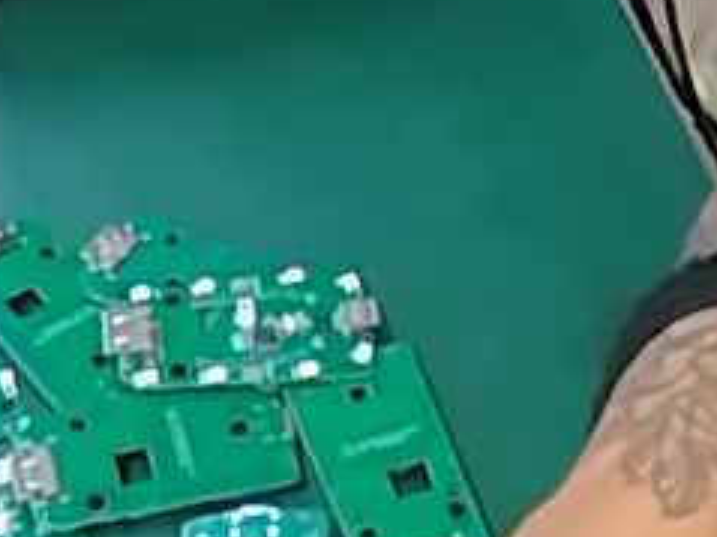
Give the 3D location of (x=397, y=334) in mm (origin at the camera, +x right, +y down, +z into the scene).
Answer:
(9, 16, 402)

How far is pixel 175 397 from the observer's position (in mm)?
389

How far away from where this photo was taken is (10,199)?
1.402 ft

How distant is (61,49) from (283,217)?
9.4 centimetres

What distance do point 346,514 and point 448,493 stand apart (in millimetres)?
23

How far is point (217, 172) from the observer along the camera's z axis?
44.2 cm

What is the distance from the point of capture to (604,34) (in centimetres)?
49.2

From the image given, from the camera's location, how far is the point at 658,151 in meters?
0.458

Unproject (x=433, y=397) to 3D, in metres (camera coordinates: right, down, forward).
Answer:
(0.017, 0.030, 0.391)

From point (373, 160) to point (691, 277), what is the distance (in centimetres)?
11.9

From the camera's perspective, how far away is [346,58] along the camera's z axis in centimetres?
47.3

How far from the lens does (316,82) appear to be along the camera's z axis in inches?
18.42

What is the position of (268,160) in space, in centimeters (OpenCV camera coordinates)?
(-2.4, -2.9, 44.4)

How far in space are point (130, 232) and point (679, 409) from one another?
16.2cm

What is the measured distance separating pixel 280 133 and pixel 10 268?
85mm

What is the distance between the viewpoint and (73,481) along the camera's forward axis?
0.374 m

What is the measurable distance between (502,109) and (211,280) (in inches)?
4.19

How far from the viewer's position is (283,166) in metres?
0.442
